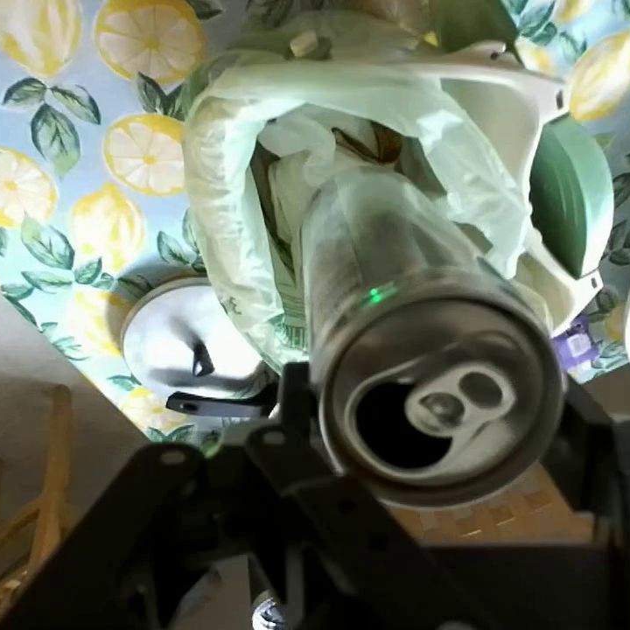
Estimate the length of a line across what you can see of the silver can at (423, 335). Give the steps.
True size ≈ 4.8 cm
Endpoints: (310, 353), (533, 318)
Size in pixels = √((533 − 310)² + (353 − 318)²) = 226 px
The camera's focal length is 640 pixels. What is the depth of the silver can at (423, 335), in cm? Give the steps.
Distance from the camera = focal length × true size ÷ size in pixels = 640 × 4.8 ÷ 226 = 13.6 cm
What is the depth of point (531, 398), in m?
0.14
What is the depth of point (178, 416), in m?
0.73
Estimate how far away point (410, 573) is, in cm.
7.9
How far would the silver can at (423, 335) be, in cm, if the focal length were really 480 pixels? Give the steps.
Distance from the camera = focal length × true size ÷ size in pixels = 480 × 4.8 ÷ 226 = 10.2 cm
